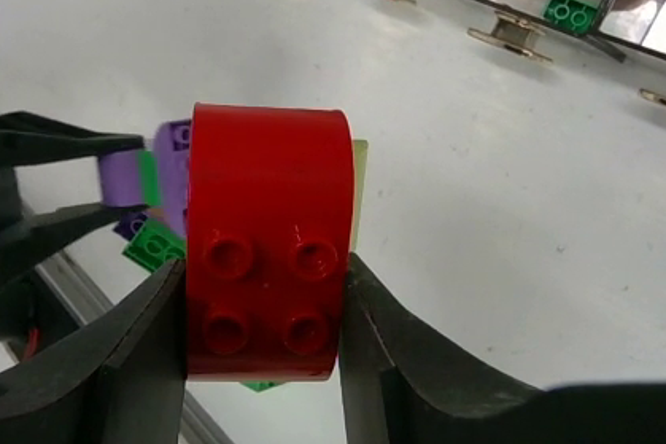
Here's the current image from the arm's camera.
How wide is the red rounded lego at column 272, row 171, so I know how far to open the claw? 3.1 centimeters
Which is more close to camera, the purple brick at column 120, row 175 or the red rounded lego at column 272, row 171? the red rounded lego
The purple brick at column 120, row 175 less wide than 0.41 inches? no
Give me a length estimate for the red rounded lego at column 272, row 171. 5.5 centimeters
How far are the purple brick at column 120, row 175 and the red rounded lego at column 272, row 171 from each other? 26.1 centimeters
